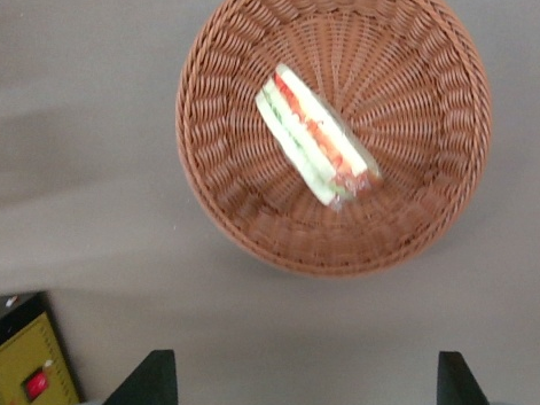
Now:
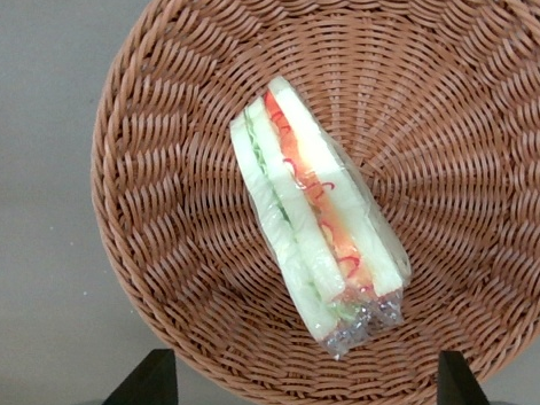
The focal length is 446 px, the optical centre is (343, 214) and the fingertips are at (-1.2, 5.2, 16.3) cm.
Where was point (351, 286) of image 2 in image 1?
[340, 173]
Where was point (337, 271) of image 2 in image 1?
[331, 166]
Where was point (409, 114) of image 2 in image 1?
[366, 74]
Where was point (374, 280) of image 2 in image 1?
[352, 168]
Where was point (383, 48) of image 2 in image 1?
[343, 34]
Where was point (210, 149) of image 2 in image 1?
[244, 117]
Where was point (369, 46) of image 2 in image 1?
[334, 34]
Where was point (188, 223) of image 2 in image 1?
[236, 168]
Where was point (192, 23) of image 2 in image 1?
[224, 39]
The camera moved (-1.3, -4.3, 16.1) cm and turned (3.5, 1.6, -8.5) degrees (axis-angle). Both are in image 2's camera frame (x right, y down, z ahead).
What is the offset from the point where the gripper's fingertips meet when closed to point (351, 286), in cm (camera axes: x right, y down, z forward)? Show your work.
Same point in image 1: (340, 173)
Lens distortion: small
Corrected for the turn = (340, 173) rotated by (-3.5, -1.6, 8.5) degrees = (332, 199)
Shift in y = 199 − 286 = -87 px
Pixels from centre = 199 − 214 = -15 px
Depth = (focal length × move down − pixels from centre × move ahead) / shift = (446 × (-4.3) − (-15) × 16.1) / (-87) = (-1917.8 − (-241.5)) / (-87) = -1676.3 / (-87) = 19.3 cm
Right of the camera = (x − centre x) × depth / focal length = (351 − 343) × 19.3 / 446 = 0.3 cm
Down from the camera = (y − centre y) × depth / focal length = (286 − 214) × 19.3 / 446 = 3.1 cm
From the fingertips = (right, down, depth) − fingertips = (0.3, 3.1, 19.3) − (-1.2, 5.2, 16.3) = (1.5, -2.1, 3.0) cm
Is that point where the fingertips would close? no
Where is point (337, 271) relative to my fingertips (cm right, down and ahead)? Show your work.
Same point in image 1: (331, 166)
Lens distortion: small
Corrected for the turn = (331, 166) rotated by (-3.5, -1.6, 8.5) degrees = (324, 191)
Shift in y = 191 − 271 = -80 px
Pixels from centre = 191 − 214 = -23 px
Depth = (focal length × move down − pixels from centre × move ahead) / shift = (446 × (-4.3) − (-23) × 16.1) / (-80) = (-1917.8 − (-370.3)) / (-80) = -1547.5 / (-80) = 19.3 cm
Right of the camera = (x − centre x) × depth / focal length = (337 − 343) × 19.3 / 446 = -0.3 cm
Down from the camera = (y − centre y) × depth / focal length = (271 − 214) × 19.3 / 446 = 2.5 cm
From the fingertips = (right, down, depth) − fingertips = (-0.3, 2.5, 19.3) − (-1.2, 5.2, 16.3) = (0.9, -2.7, 3.0) cm
Is that point where the fingertips would close? no
